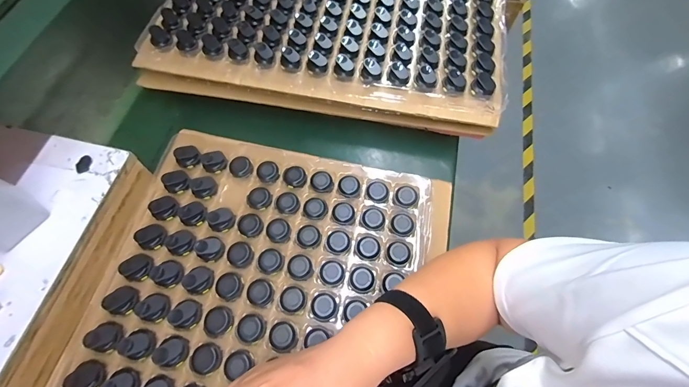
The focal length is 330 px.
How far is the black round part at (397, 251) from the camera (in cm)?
38.7
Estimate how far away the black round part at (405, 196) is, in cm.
41.7
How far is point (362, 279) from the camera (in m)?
0.374
